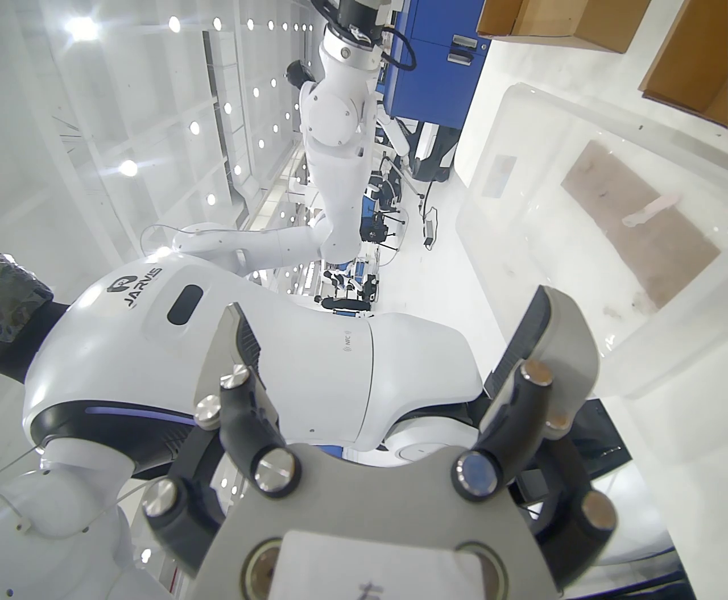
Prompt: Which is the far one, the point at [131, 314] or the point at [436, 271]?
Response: the point at [436, 271]

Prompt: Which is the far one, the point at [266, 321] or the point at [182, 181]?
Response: the point at [182, 181]

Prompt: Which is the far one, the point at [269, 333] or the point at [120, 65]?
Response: the point at [120, 65]

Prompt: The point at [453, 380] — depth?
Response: 43.6 cm

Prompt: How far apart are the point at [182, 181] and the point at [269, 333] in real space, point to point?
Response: 481.2 cm

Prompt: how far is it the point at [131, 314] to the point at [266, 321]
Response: 16.2 cm

